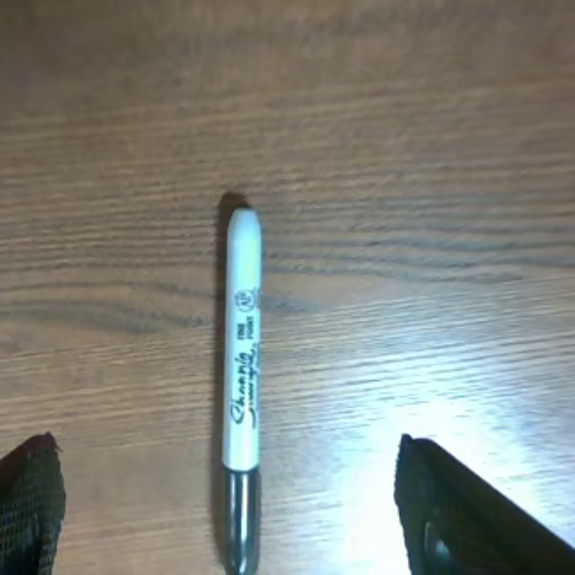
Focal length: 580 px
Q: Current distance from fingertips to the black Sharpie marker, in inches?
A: 3.7 inches
